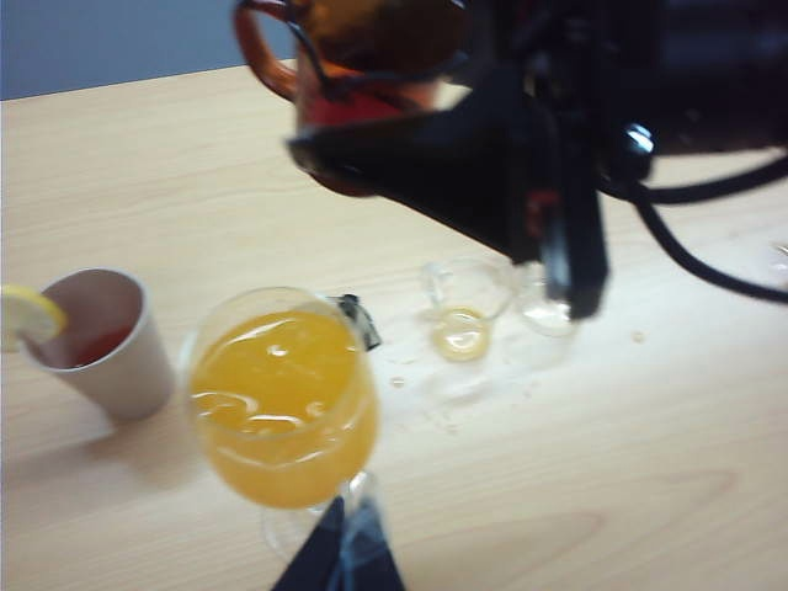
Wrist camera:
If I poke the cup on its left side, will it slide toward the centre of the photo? yes
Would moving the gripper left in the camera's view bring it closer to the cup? yes
